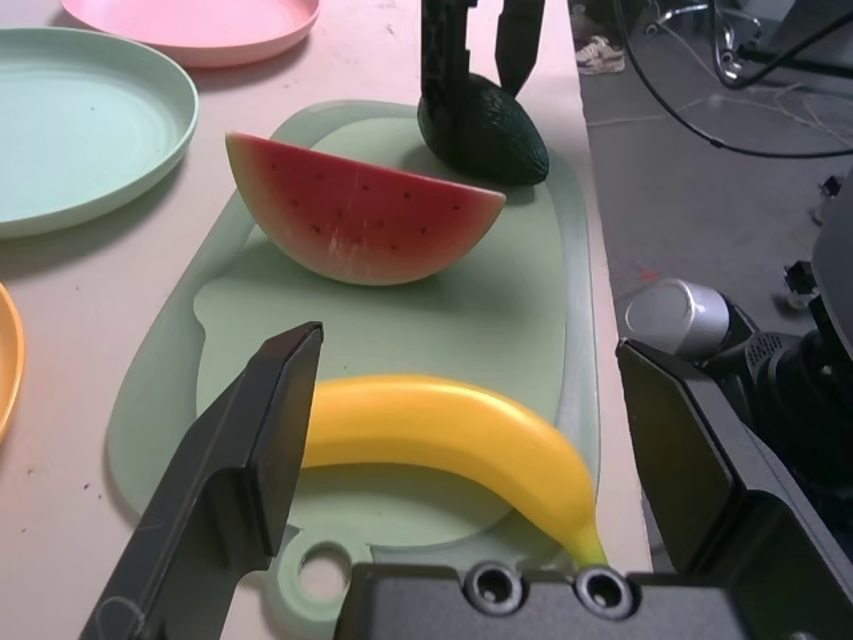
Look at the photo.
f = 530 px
With image x growing to the right, if the target is the watermelon wedge and the gripper is at the dark green avocado, is the error (target x minus gripper x) positive or negative? Answer: negative
If a divider were set up midway between the watermelon wedge and the dark green avocado, which compartment would the dark green avocado end up in, from the camera's view: left or right? Answer: right
Which vertical rule-of-thirds line is the mint green plate at (99, 112) farther from: left or right? Answer: right
If you ran np.flipud on the photo, which side would the mint green plate at (99, 112) appear on, right or left? Answer: left
